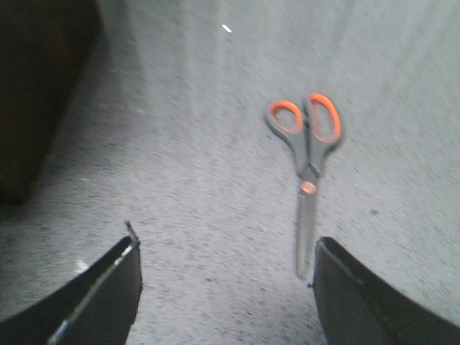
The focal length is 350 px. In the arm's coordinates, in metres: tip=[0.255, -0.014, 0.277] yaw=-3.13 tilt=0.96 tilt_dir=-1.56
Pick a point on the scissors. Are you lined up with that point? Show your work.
Scissors: at (305, 173)
Spot straight below the gripper: (238, 338)
Offset right in the image ≈ 0.068 m
Offset up in the image ≈ 0.136 m
Image right, in the arm's axes = (cos(yaw), sin(yaw)) = (cos(-3.13), sin(-3.13)) = (-1.000, -0.012)
Image up, in the arm's axes = (-sin(yaw), cos(yaw)) = (0.012, -1.000)
Move = offset right × image right + offset up × image up = 0.068 × (-1.000, -0.012) + 0.136 × (0.012, -1.000) = (-0.066, -0.137) m
Target = tip + move = (0.255, -0.014) + (-0.066, -0.137) = (0.189, -0.151) m
Length of the move = √((-0.066)² + (-0.137)²) = 0.152 m
Lined up (within 0.02 m)? 0.152 ≥ 0.02, so no
